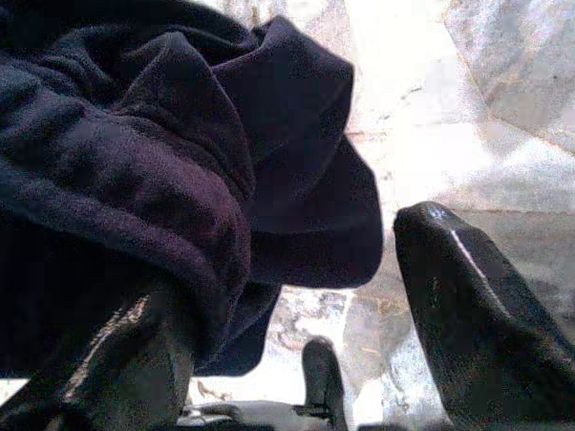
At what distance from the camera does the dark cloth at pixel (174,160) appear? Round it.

0.09m

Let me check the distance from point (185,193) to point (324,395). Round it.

0.70m

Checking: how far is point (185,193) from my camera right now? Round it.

0.08m

